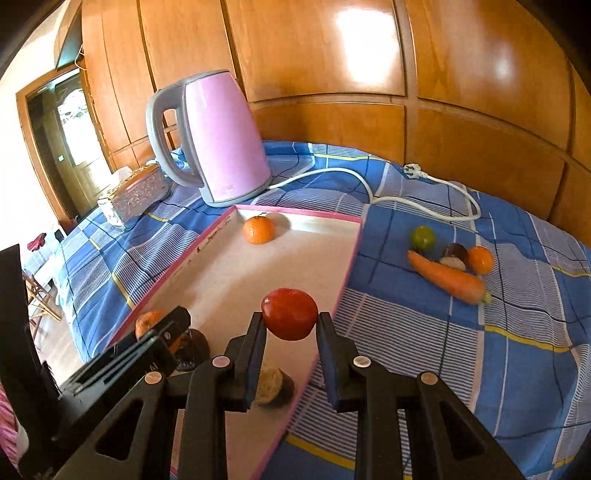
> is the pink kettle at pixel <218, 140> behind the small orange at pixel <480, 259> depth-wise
Yes.
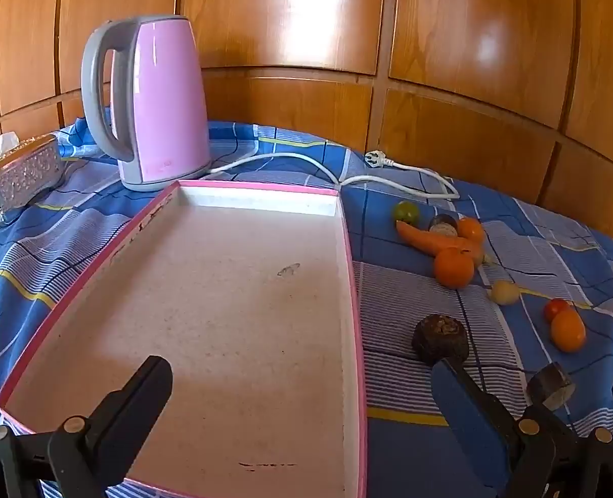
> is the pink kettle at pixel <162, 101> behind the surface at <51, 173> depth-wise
No.
